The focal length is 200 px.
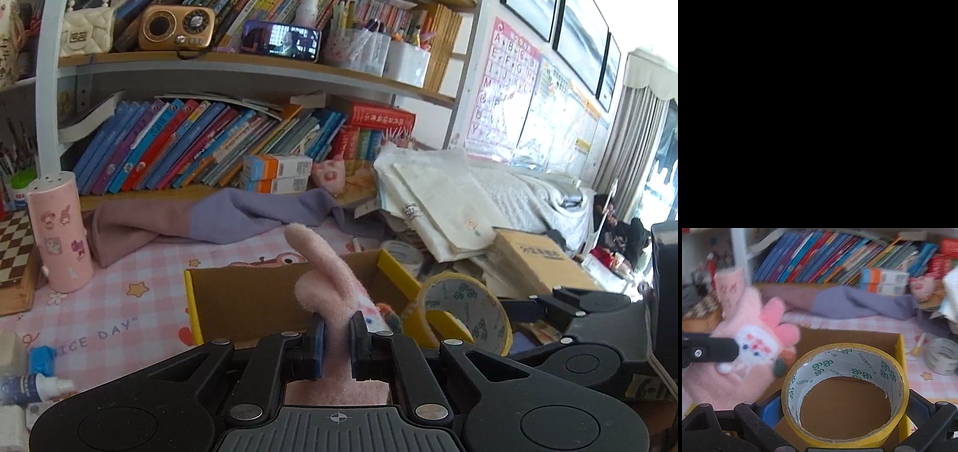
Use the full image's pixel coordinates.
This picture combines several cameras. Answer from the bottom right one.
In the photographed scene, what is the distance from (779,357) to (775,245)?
24.35 inches

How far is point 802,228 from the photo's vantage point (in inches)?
27.57

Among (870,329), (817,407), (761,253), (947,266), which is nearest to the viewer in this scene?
(817,407)

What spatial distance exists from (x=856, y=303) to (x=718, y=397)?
0.500 meters

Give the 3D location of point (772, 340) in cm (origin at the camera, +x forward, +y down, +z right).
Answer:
(17.2, 0.0, -4.1)

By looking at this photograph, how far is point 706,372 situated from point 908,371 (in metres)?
0.367

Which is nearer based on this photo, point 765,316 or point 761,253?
point 765,316

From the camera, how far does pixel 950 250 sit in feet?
1.762

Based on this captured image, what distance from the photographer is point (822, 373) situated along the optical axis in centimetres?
15.2

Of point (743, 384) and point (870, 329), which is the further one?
point (870, 329)

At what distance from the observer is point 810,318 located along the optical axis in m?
0.579

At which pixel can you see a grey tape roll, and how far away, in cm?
(942, 359), 35.6 cm

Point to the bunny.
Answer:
(747, 359)

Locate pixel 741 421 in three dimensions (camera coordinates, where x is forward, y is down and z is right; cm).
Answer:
(7.6, 3.3, -3.4)

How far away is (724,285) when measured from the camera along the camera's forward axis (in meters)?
0.490

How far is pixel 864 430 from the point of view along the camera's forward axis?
28.7cm

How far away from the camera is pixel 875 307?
1.900 feet

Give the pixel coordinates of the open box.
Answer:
(851, 340)

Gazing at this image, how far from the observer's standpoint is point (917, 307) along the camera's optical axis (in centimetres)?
52.8

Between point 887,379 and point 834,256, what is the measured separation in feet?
1.935
